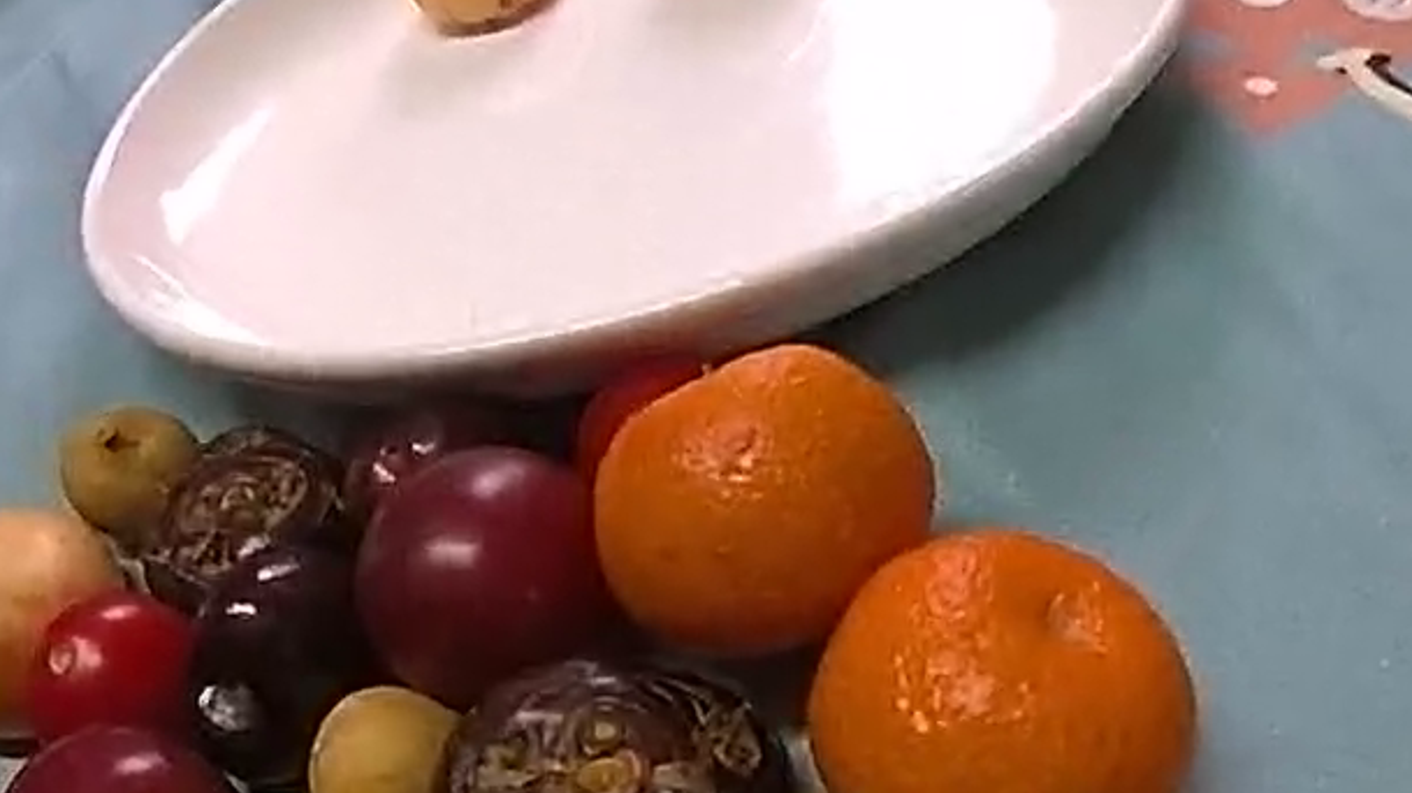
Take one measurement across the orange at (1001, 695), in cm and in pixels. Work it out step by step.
Actual size ≈ 4.4 cm
Edge pixels: (844, 619), (1182, 784)
Size in pixels = √((1182 − 844)² + (784 − 619)²) = 376 px
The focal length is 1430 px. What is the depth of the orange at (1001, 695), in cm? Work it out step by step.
Distance = focal length × actual size ÷ size in pixels = 1430 × 4.4 ÷ 376 = 16.7 cm
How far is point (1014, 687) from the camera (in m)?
0.158
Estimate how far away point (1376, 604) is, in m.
0.196
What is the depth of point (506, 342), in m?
0.213
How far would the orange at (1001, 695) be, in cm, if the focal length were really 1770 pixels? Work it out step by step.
Distance = focal length × actual size ÷ size in pixels = 1770 × 4.4 ÷ 376 = 20.7 cm
